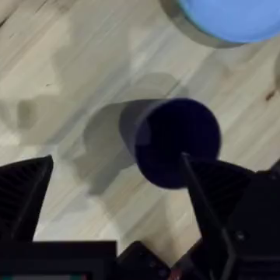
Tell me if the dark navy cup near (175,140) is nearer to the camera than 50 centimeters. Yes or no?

yes

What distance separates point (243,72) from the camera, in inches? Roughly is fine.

14 inches from the camera.

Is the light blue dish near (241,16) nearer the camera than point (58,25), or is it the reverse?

It's point (58,25).

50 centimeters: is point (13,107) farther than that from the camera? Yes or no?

no

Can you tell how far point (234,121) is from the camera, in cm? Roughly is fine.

The camera is 37 centimeters from point (234,121).

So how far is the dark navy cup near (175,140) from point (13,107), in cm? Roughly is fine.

Best guess: 17 centimeters.

